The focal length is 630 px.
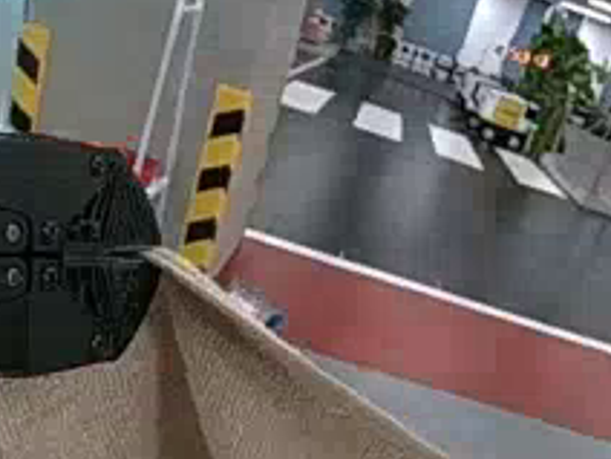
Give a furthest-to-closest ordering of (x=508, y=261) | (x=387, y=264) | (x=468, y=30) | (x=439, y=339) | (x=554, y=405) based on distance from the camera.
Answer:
1. (x=468, y=30)
2. (x=508, y=261)
3. (x=387, y=264)
4. (x=439, y=339)
5. (x=554, y=405)

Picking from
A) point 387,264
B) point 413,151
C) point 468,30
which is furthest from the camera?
point 468,30

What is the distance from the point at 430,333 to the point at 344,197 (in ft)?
5.393

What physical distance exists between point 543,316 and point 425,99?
15.128ft

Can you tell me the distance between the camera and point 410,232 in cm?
379.9

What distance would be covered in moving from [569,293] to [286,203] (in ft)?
5.798

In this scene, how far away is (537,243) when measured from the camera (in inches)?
172.94

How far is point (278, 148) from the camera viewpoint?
15.658ft

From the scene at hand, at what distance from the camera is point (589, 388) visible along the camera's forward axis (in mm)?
2519

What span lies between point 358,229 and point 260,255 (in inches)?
35.11

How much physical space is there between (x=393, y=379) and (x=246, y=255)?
38.20 inches

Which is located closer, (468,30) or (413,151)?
(413,151)

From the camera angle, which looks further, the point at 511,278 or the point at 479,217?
the point at 479,217

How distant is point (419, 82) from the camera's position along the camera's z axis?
300.43 inches

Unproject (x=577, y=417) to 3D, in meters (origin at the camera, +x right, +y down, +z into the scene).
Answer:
(1.046, 0.720, 2.275)

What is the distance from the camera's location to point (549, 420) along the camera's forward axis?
7.219 feet

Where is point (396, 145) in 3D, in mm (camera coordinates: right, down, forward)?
(919, -833, 6226)

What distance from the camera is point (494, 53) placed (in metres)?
7.502

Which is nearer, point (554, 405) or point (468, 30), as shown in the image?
point (554, 405)

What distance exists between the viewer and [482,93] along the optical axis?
22.388 ft

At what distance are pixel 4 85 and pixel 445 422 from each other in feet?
5.955

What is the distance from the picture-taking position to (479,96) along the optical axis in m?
6.833

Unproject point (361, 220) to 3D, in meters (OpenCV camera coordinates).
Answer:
(0.348, -0.050, 3.774)
